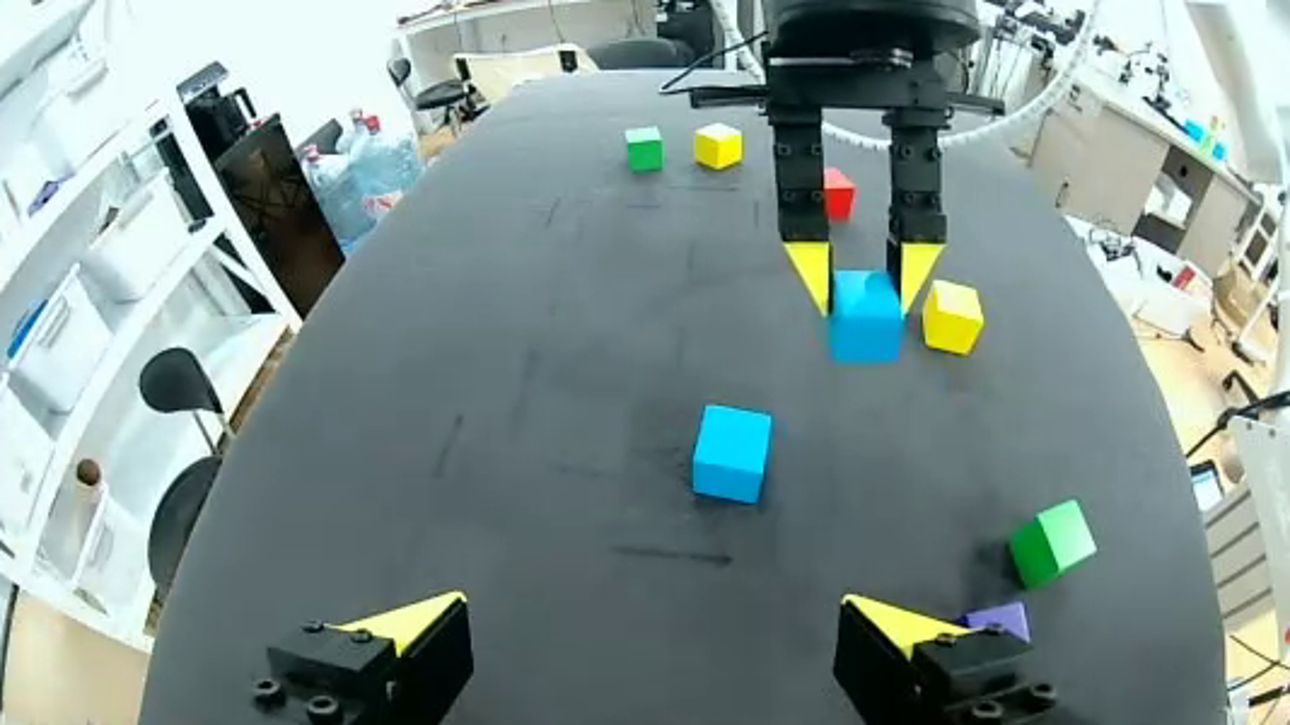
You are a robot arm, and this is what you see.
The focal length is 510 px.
If the small light blue cube at column 733, row 436 and the yellow cube at column 953, row 310 traded places, would the yellow cube at column 953, row 310 then be on the left or right of the small light blue cube at column 733, row 436 in the photo?
left
If a scanner bar swept this photo starting at its right side, which would it pass over sooner, the green cube at column 1054, row 540 or the small light blue cube at column 733, row 436?
the green cube
If a background remover erased everything farther away than the nearer of the green cube at column 1054, row 540 and the yellow cube at column 953, row 310, would the green cube at column 1054, row 540 be erased?
no
In a depth map where nearer surfaces are rendered brighter, which of the yellow cube at column 953, row 310 or the green cube at column 1054, row 540 would appear darker?
the yellow cube
